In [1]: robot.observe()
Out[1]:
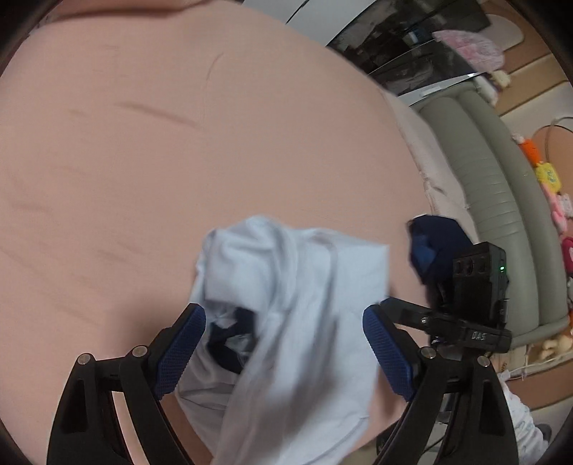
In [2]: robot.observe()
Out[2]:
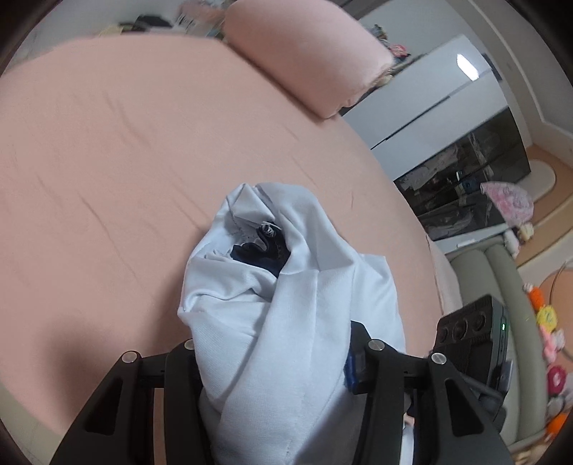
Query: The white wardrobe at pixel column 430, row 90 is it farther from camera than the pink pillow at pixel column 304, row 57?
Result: Yes.
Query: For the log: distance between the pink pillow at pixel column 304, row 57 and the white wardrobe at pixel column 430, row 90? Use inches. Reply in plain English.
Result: Close to 60.3 in.
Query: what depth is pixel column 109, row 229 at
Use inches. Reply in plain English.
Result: It's roughly 6.0 in from the lens.
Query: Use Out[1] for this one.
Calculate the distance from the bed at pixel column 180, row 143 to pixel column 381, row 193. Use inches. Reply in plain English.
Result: It's about 16.1 in.
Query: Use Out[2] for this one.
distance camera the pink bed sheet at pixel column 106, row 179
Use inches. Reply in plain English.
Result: Around 6.4 in.
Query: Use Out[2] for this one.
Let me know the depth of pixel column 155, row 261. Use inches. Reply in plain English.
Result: I'd say 6.9 in.
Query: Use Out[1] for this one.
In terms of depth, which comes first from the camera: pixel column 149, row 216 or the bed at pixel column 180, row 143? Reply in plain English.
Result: Pixel column 149, row 216 is closer.
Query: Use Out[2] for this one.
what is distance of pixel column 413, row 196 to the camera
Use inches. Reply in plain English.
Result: The camera is 75.1 in from pixel column 413, row 196.
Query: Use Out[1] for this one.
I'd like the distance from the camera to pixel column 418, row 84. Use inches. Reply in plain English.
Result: That's 59.9 in.
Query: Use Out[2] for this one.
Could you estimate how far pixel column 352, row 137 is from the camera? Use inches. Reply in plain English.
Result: About 37.7 in.
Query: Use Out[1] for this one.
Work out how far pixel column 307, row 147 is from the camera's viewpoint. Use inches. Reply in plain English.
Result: It's 13.7 in away.
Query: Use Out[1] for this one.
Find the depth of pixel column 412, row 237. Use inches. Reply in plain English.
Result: It's about 18.0 in away.
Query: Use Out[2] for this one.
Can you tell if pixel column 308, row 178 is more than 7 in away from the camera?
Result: Yes.
